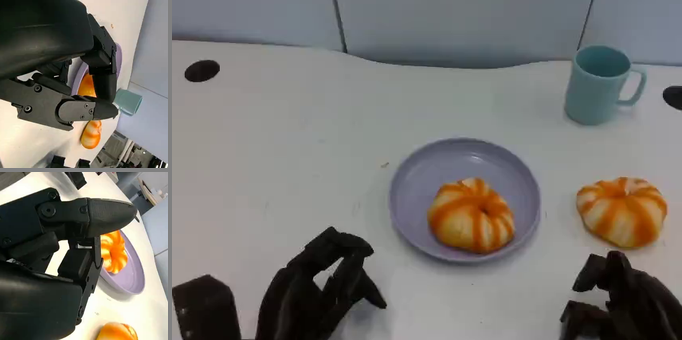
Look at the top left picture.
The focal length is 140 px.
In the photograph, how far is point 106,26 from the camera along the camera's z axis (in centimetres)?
30.5

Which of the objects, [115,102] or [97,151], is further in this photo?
[97,151]

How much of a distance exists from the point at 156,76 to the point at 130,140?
1.006 m

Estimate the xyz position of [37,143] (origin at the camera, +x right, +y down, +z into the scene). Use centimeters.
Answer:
(-8.9, 11.5, 27.0)

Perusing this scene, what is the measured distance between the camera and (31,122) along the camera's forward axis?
235 mm

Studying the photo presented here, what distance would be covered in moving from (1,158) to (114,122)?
59.4 centimetres

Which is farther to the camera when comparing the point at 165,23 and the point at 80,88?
the point at 165,23

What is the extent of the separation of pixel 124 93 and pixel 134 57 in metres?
0.175

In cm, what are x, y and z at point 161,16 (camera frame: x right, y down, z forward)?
(27.4, -23.9, 46.4)

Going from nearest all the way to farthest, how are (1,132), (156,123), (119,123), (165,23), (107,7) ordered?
(1,132) < (107,7) < (165,23) < (156,123) < (119,123)

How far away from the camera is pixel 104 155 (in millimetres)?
1966

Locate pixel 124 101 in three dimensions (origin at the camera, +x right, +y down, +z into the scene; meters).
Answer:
(0.153, 0.065, 0.516)

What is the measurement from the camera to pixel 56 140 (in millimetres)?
327

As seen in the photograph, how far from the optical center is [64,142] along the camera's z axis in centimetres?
36.2

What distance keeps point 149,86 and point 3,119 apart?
55.6cm

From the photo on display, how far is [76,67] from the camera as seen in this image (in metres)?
0.280

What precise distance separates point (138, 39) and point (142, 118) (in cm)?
37.6

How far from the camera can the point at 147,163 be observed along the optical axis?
11.947 feet

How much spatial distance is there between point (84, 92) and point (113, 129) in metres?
0.583

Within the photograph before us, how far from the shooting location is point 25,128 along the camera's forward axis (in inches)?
9.05

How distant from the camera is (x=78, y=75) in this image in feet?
0.900

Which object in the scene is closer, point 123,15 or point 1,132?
point 1,132

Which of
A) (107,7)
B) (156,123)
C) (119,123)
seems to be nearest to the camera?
(107,7)
